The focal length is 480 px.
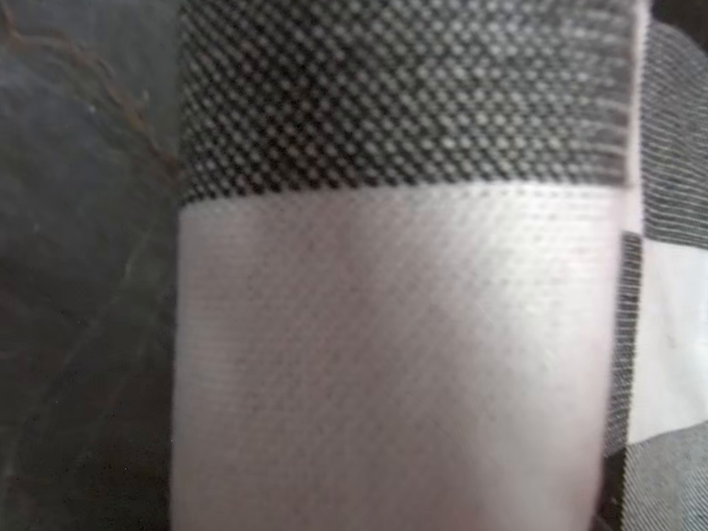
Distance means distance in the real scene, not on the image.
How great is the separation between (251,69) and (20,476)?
0.071m

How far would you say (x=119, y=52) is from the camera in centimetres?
8.6

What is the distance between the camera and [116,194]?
0.087 metres

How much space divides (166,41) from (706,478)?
0.889 ft

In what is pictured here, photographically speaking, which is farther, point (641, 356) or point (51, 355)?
point (641, 356)

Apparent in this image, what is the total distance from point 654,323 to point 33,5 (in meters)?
0.212

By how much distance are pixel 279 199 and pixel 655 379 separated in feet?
0.605

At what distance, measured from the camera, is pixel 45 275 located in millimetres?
81

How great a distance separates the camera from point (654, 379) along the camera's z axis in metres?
0.189

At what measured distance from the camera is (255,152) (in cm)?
7.4

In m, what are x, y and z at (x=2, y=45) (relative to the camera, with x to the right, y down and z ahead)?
(-0.054, -0.032, 0.078)

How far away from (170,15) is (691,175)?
0.701ft

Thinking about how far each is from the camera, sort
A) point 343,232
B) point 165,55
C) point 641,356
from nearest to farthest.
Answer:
point 343,232 < point 165,55 < point 641,356

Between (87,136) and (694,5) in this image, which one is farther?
(694,5)

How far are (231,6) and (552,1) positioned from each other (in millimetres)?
48

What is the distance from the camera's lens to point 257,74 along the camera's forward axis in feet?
0.241

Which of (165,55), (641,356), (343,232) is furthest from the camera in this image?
(641,356)

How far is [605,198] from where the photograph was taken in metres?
0.075

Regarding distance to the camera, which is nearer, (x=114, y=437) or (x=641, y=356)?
(x=114, y=437)

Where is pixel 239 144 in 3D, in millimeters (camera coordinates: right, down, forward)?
(-17, -17, 75)

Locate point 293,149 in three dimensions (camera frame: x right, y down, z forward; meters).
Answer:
(-0.009, -0.016, 0.072)

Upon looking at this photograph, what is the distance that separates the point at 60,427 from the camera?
0.273 ft

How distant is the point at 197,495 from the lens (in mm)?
75
